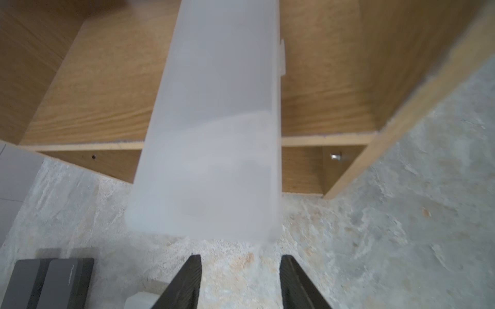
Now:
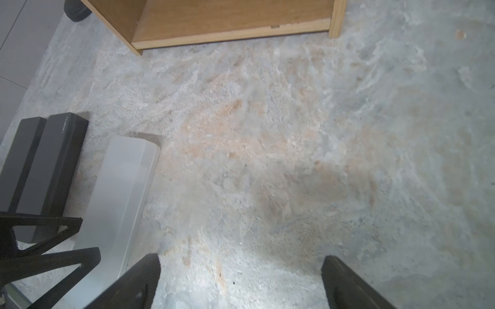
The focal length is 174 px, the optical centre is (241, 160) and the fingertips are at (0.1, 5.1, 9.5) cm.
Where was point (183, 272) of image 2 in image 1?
out of view
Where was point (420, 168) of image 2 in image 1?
out of view
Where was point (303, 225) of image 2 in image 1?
out of view
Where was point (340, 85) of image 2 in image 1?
[340, 249]
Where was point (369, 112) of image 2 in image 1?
[369, 281]
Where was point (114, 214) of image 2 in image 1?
out of view
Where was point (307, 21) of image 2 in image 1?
[304, 192]
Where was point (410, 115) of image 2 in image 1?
[404, 288]
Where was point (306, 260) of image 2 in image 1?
out of view
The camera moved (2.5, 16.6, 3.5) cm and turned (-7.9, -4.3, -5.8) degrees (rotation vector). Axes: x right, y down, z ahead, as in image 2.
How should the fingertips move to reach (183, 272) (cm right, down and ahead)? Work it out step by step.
Same point in image 1: out of view, so can't triangulate
Estimated depth ≈ 19.6 cm
Right of the camera ≈ -6.5 cm
Down from the camera ≈ 11.7 cm
Offset = (right, down, depth) − fingertips = (-6.5, 11.7, 19.6) − (0.1, 5.1, 9.5) = (-6.6, 6.6, 10.1) cm
Is that point where the fingertips would close? no
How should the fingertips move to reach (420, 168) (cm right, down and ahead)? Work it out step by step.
Same point in image 1: out of view, so can't triangulate
Estimated depth ≈ 15.2 cm
Right of the camera ≈ 15.8 cm
Down from the camera ≈ 0.6 cm
Offset = (right, down, depth) − fingertips = (15.8, 0.6, 15.2) − (0.1, 5.1, 9.5) = (15.7, -4.5, 5.7) cm
Is that point where the fingertips would close? no
